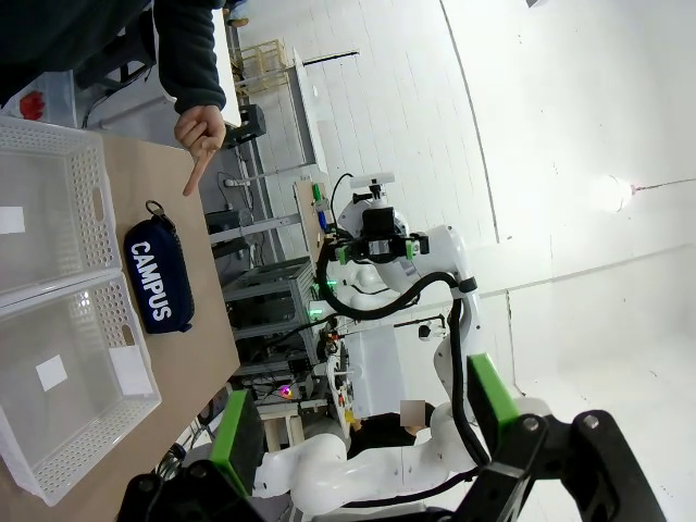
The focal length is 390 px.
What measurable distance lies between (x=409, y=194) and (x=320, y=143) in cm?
99.9

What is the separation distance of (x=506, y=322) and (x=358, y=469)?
337.9 centimetres

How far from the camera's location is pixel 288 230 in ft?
12.790

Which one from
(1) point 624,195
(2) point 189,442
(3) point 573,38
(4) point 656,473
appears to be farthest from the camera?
(3) point 573,38

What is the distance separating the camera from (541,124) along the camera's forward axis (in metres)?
3.394

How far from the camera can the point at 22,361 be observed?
357 mm

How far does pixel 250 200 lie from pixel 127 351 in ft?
11.265

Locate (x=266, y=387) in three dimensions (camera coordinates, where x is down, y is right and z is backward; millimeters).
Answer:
(864, -591, -2707)

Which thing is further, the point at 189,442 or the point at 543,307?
the point at 543,307

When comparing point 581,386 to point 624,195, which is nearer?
point 624,195

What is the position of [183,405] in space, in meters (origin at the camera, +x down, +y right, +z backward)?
(0.280, -0.338, -0.722)

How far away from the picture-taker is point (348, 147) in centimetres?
374.7

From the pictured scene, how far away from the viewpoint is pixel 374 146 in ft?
12.164

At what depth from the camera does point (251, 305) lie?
2683 millimetres

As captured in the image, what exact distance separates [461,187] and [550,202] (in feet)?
3.039

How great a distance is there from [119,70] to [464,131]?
3.006 metres

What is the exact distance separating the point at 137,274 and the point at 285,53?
3746 millimetres

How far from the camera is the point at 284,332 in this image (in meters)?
2.565

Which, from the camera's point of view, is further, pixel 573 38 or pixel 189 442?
pixel 573 38

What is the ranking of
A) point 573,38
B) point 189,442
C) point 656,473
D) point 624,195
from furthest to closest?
point 573,38
point 624,195
point 656,473
point 189,442

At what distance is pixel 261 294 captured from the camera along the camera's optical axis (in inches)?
95.62

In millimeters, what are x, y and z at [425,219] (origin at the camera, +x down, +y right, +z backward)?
(-467, 739, -3757)

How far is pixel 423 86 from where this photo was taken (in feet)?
11.555
